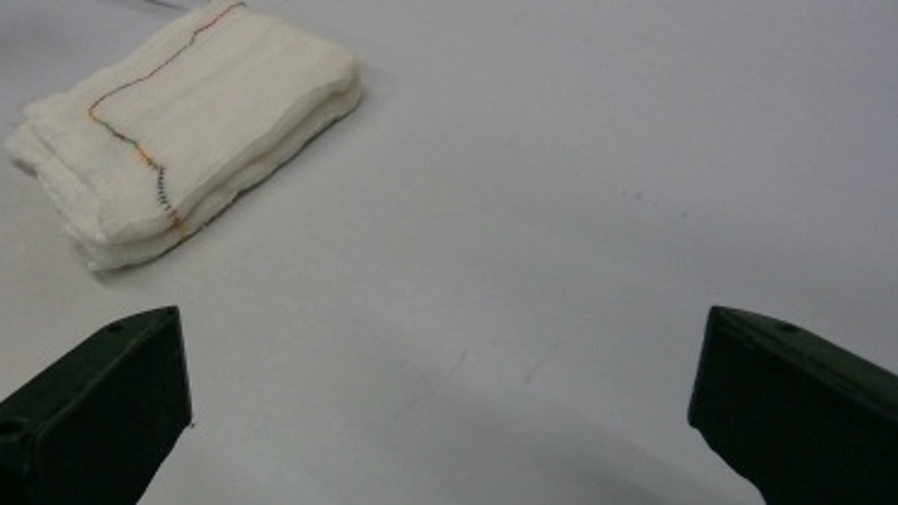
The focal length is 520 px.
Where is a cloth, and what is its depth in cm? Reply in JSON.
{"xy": [183, 128], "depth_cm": 21.3}
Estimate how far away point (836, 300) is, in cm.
13.3
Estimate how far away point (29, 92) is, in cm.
31.1
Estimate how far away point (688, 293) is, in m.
0.143
